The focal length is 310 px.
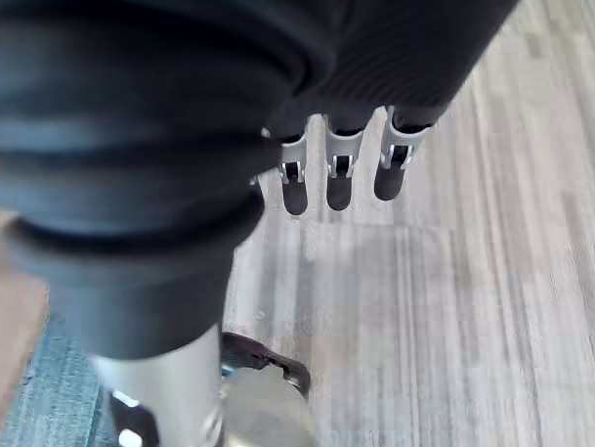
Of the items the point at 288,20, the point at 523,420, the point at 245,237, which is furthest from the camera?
the point at 523,420

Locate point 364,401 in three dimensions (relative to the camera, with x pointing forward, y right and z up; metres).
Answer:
(0.476, 0.106, -0.280)

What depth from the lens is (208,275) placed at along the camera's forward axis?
8.7cm

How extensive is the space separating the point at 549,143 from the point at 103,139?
72.5 cm

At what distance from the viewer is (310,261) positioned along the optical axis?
0.528 m

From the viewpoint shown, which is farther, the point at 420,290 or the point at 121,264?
the point at 420,290

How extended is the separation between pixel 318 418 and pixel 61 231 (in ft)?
1.666

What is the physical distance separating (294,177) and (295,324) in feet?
1.188

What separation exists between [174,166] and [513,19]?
810mm

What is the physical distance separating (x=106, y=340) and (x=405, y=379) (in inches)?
19.93

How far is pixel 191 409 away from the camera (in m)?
0.121

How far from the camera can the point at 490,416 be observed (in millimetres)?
474

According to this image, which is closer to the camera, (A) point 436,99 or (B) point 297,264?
(A) point 436,99

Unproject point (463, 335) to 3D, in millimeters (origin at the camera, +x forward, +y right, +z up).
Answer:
(504, 269, -182)

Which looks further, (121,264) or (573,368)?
(573,368)

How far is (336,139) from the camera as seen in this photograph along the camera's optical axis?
13.7 cm

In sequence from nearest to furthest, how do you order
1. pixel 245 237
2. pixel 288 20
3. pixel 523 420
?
pixel 288 20 < pixel 245 237 < pixel 523 420

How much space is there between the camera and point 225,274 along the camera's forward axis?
96 mm

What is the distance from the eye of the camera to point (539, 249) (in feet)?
1.771

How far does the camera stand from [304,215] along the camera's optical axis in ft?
1.775

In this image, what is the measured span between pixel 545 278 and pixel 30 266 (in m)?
0.668

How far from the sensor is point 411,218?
549 millimetres

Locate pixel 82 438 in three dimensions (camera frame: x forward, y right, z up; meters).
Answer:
(0.478, -0.357, -0.357)
